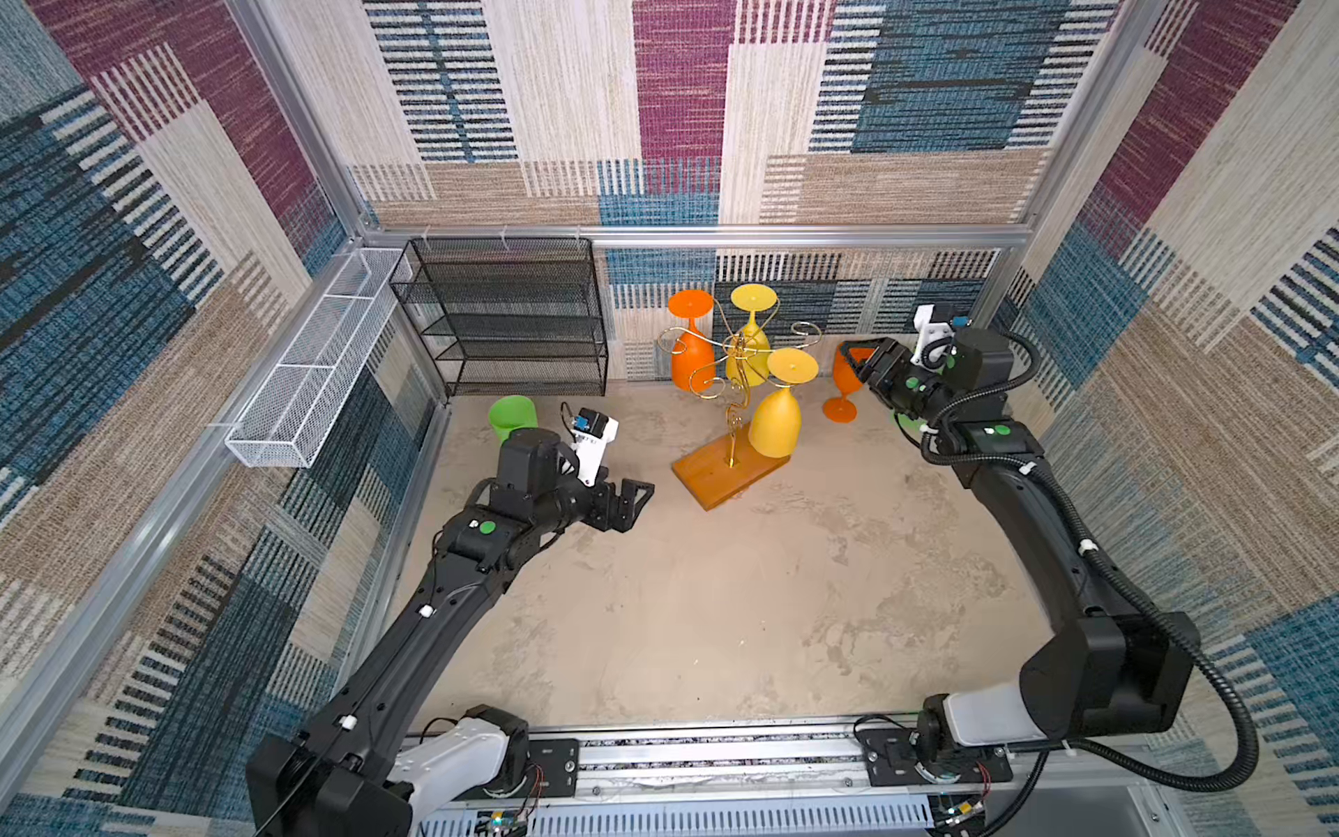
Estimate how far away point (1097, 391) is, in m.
0.84
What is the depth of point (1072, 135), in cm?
85.2
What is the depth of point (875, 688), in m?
0.82
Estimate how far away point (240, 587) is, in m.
0.69
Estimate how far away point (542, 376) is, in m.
1.25
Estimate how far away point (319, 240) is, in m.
0.86
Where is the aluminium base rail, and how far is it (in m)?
(787, 782), 0.739 m
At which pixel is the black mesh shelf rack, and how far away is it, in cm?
(500, 317), 113.0 cm
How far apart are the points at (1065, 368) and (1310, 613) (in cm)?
46.3
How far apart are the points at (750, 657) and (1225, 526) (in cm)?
63.4
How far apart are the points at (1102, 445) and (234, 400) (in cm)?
124.4
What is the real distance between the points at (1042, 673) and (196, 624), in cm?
90.2
